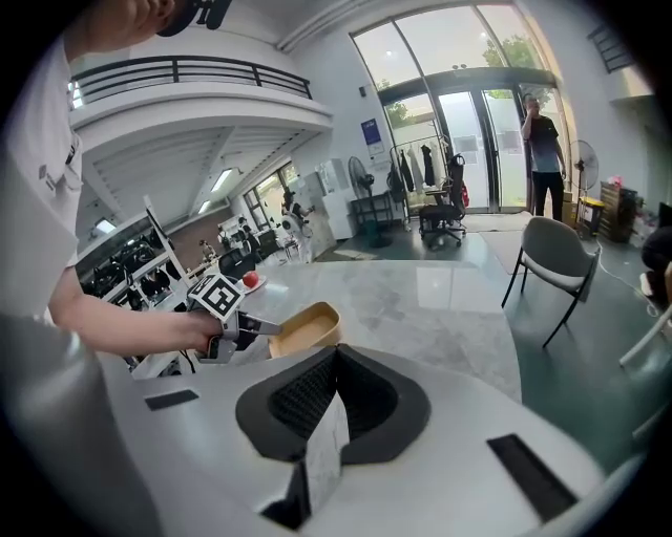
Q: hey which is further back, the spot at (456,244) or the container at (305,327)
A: The spot at (456,244)
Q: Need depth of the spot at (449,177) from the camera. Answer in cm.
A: 192.2 cm
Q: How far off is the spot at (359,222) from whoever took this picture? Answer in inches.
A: 138.0 in
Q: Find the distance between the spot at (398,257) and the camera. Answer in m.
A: 2.104 m
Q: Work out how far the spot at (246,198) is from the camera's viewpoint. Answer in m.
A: 4.911 m
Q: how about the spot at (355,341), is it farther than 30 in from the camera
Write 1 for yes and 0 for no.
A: 0
